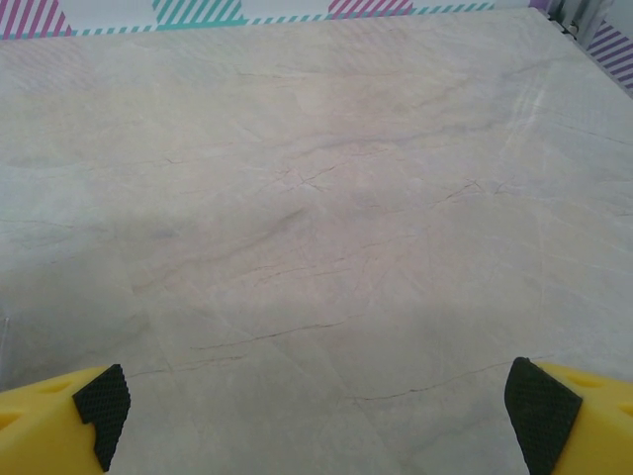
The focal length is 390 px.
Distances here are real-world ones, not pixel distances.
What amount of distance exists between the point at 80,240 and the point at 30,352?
6.2 cm

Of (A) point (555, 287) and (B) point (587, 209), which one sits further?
(B) point (587, 209)

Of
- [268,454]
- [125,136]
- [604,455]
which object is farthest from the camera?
[125,136]

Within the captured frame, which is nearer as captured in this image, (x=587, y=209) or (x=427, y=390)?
(x=427, y=390)

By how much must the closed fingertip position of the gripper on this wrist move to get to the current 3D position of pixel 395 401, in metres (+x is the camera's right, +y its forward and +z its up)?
(0.031, 0.058, -0.028)

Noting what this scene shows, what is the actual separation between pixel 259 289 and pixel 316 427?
0.066m

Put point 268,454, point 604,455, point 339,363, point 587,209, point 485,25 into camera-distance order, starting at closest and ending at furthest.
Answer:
point 604,455 → point 268,454 → point 339,363 → point 587,209 → point 485,25

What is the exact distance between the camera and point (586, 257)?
190 millimetres

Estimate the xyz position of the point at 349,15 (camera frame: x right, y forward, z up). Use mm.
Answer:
(38, 392, 227)

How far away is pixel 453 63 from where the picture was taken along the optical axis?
31.6cm

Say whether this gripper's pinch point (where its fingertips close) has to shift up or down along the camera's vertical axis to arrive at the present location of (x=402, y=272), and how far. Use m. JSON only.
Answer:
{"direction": "up", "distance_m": 0.019}

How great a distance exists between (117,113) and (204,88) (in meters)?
0.066

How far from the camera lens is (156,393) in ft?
0.505

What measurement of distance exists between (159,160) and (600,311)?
25.0 cm

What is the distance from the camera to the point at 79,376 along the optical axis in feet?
0.271

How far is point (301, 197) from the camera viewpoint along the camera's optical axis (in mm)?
221

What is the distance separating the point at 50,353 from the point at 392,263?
0.158 metres

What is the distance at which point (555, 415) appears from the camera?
0.076 m

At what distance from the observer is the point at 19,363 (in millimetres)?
163

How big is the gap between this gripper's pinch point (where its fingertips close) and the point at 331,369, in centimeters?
6.9

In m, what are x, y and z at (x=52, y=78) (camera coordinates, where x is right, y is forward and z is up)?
(-0.212, 0.316, 0.131)

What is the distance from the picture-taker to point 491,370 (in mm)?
157

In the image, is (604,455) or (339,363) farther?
(339,363)

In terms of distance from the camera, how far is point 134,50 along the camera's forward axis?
34.4 cm

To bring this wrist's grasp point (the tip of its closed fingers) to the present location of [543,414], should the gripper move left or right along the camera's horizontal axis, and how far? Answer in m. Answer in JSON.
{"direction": "right", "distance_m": 0.047}

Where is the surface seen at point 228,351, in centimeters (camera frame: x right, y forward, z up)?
(-3.5, 16.4, -4.8)

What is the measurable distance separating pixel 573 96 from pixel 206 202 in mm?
271
